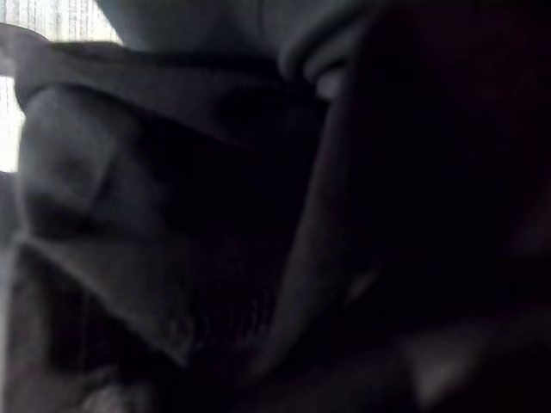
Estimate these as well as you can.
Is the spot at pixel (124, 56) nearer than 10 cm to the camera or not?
Yes.
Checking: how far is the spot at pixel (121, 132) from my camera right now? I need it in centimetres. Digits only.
6.9
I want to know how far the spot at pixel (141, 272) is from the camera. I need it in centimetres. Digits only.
6.4
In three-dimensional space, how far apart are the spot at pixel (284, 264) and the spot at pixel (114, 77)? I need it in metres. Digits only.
0.065
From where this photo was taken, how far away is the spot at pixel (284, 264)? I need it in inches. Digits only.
2.7
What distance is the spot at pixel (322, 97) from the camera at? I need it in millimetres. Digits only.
61
